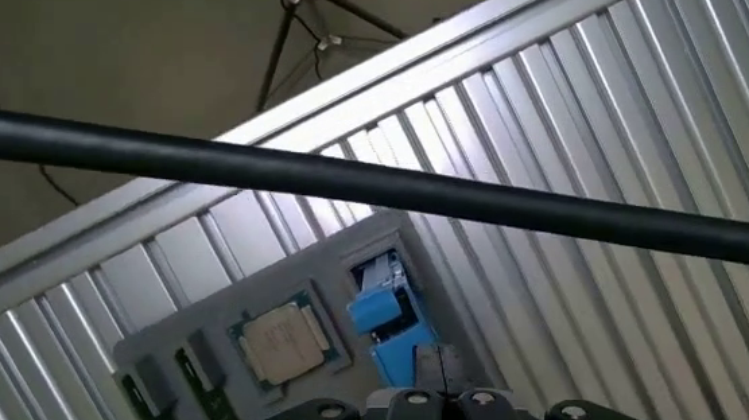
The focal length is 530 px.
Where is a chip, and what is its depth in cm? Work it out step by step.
Pixel: (284, 343)
Edge pixels: (247, 361), (319, 325)
Span in pixels = sqrt((319 - 247)^2 + (361 - 325)^2) = 80 px
True span ≈ 4.9 cm
Distance from the camera = focal length * true span / span in pixels = 530 * 4.9 / 80 = 32.5 cm
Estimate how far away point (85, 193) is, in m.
1.167
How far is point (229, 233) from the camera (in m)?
0.333
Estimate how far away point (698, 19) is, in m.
0.331
